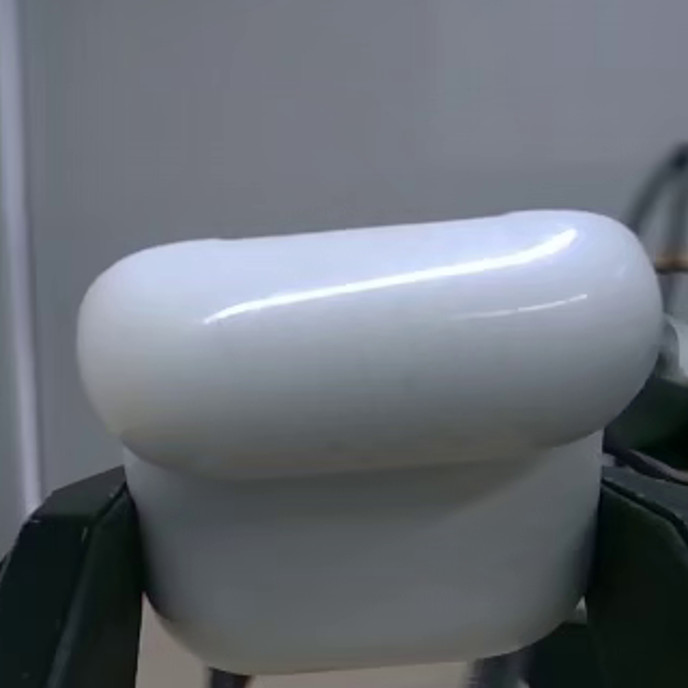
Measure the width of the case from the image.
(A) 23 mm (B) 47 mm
(B) 47 mm
